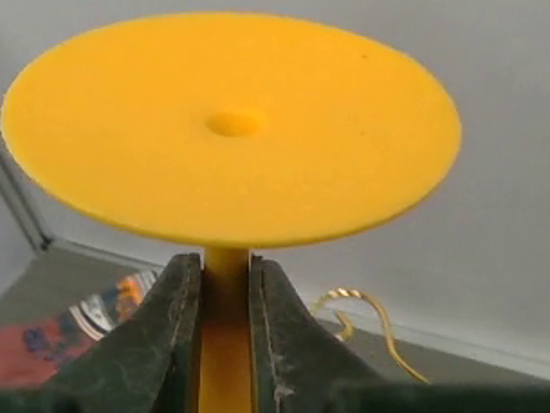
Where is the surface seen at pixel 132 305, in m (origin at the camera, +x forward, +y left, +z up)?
(0.864, 0.175, -0.121)

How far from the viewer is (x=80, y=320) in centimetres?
87.3

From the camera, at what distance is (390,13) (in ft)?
1.796

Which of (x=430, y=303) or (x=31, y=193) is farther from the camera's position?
(x=31, y=193)

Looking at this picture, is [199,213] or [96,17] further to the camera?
[96,17]

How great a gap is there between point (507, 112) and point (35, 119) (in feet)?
1.632

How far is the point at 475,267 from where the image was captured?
674 millimetres

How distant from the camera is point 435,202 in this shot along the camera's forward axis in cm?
64.8

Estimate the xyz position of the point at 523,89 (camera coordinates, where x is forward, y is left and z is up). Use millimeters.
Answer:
(533, -184, 87)

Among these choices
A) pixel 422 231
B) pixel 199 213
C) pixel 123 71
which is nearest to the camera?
pixel 199 213

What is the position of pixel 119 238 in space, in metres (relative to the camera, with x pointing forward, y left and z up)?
(0.969, 0.214, -0.045)

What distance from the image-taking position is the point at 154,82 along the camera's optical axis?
0.122 meters

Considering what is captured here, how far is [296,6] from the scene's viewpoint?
586mm

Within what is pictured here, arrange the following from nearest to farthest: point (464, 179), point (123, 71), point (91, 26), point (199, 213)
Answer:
point (199, 213) → point (123, 71) → point (464, 179) → point (91, 26)

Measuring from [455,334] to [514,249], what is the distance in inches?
5.79

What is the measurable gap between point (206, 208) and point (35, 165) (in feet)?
0.086

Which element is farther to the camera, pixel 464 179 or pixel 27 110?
pixel 464 179

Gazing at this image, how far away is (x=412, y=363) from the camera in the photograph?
0.732 metres

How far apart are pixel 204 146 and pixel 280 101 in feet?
0.060

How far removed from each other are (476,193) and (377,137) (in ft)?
1.725

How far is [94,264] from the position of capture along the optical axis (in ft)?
3.225

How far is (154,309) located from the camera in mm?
111

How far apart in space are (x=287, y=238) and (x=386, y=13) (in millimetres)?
484
